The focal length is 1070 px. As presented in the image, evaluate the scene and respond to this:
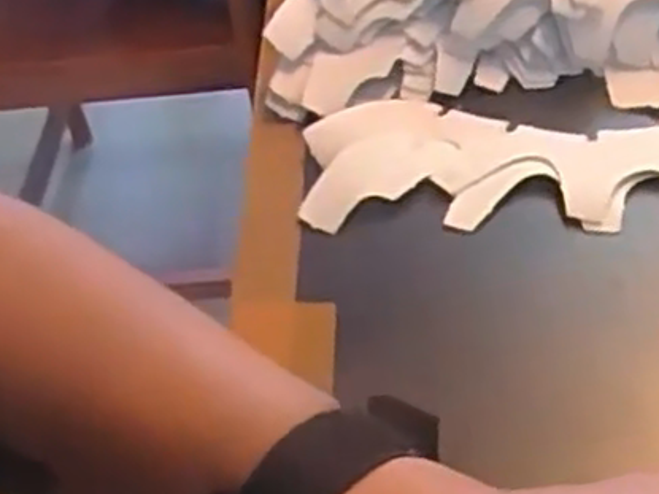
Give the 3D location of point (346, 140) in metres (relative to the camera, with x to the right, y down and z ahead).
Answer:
(0.008, -0.050, 0.507)

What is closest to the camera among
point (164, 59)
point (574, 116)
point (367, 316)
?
point (367, 316)

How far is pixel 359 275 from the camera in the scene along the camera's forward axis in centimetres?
46.4

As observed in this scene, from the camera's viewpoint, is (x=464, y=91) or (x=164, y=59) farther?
(x=164, y=59)

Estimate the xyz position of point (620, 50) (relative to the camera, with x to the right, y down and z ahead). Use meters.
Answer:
(0.141, -0.096, 0.516)

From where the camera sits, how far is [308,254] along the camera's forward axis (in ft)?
1.56

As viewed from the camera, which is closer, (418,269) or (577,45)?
(418,269)

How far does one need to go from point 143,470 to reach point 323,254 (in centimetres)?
20.8

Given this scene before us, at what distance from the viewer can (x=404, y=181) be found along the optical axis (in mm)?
484

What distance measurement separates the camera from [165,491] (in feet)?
0.91

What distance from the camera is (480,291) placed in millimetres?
447

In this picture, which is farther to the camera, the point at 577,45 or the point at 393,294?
the point at 577,45

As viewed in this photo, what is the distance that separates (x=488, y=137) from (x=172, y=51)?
28.08 inches

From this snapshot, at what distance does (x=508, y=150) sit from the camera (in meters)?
0.49

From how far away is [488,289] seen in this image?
44.6 cm

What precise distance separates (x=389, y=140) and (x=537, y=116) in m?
0.07

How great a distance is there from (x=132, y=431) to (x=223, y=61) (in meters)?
0.89

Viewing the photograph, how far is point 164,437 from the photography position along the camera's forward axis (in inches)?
10.82

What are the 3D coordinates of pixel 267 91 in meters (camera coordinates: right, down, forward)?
(-0.030, -0.077, 0.533)

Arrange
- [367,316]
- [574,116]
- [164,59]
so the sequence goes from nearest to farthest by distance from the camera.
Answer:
[367,316] < [574,116] < [164,59]

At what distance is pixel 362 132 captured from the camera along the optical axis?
1.668 ft

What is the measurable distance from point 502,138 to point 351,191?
0.251 ft

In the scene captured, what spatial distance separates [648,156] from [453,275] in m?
0.11
